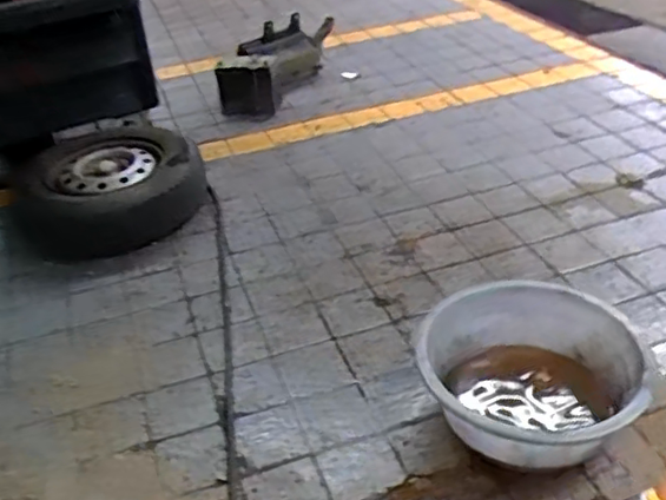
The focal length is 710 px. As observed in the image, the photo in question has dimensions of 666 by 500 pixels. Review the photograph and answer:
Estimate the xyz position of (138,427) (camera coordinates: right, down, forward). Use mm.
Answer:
(-421, 384, 1519)

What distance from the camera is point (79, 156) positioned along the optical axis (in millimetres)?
2263

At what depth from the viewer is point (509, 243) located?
6.487 feet

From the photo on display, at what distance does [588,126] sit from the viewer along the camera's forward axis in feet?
8.32

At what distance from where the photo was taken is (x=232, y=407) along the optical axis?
1548 millimetres

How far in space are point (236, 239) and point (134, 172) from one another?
0.38 meters

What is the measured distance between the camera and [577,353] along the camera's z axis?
152.5 cm

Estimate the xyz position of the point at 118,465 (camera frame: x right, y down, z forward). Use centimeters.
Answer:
(-44.1, 44.3, 144.1)

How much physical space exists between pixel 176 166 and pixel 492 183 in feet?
3.23

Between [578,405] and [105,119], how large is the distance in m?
1.85

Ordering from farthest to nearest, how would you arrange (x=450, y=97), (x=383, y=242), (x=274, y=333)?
1. (x=450, y=97)
2. (x=383, y=242)
3. (x=274, y=333)

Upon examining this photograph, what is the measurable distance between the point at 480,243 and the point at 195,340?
2.712 feet

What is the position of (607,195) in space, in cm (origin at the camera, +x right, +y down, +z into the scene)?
(81.0, -16.2, 214.0)

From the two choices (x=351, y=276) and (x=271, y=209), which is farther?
(x=271, y=209)

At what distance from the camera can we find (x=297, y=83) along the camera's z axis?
9.386 ft

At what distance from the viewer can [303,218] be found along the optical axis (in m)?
2.15

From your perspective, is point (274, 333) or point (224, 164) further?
point (224, 164)

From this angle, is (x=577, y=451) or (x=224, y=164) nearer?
(x=577, y=451)

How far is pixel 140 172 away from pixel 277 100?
85.2 centimetres

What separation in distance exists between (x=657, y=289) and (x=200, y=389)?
1.15 m

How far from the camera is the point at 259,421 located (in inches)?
59.78

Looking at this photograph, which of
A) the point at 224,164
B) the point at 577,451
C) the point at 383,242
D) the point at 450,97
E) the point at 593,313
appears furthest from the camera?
the point at 450,97

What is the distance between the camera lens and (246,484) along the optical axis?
1377 mm
